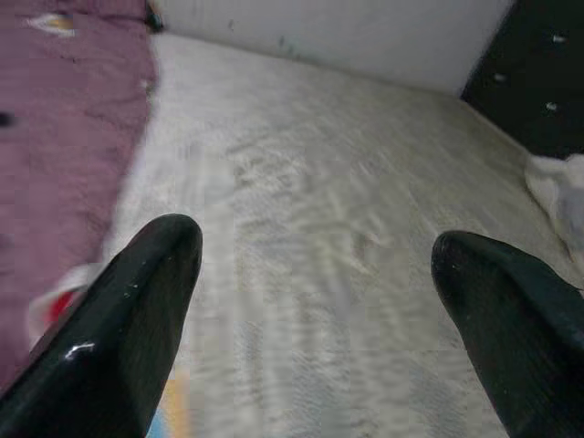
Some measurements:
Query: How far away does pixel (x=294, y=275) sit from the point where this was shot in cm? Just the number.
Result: 52.9
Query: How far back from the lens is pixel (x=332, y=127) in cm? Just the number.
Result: 96.7
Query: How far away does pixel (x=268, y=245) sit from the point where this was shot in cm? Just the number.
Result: 56.2
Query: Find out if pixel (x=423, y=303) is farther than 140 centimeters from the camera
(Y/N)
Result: N
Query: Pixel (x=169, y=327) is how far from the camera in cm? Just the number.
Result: 8.1
